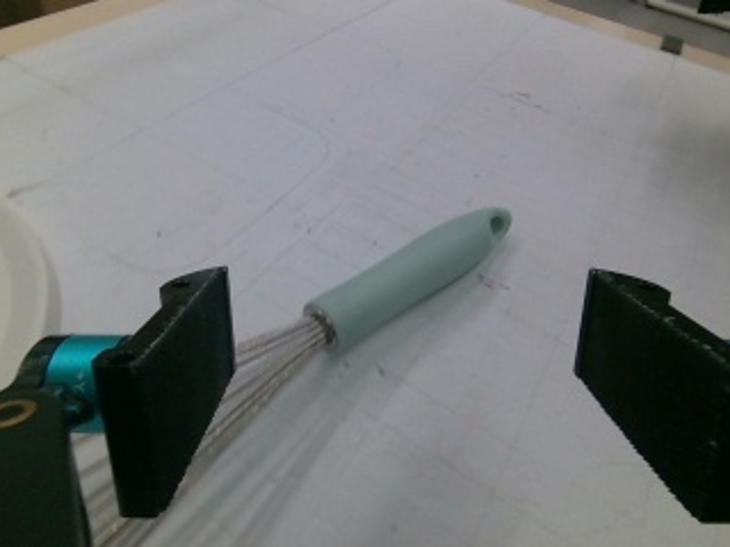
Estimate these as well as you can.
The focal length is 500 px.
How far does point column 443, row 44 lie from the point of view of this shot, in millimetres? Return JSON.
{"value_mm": 420}
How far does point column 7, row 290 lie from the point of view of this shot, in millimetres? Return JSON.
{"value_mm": 187}
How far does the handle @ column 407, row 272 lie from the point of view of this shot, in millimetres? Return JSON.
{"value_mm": 211}
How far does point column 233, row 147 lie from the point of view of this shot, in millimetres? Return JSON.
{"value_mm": 283}
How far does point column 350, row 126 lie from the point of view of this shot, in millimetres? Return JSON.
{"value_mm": 313}
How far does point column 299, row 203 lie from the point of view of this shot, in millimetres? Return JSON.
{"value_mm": 257}
